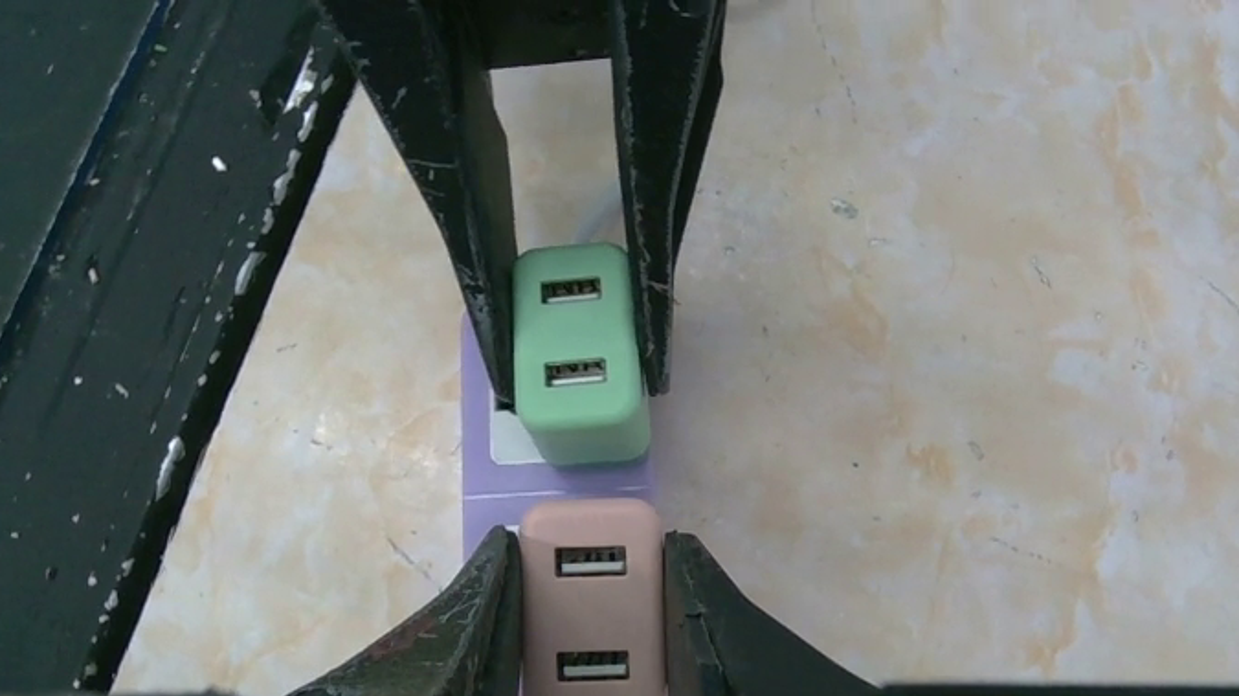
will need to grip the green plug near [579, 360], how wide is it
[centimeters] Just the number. 2.4
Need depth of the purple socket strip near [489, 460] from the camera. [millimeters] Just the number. 207
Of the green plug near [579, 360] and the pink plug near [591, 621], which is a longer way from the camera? green plug
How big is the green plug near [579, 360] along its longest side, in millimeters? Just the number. 45
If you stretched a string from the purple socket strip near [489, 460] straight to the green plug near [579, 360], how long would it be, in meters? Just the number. 0.058
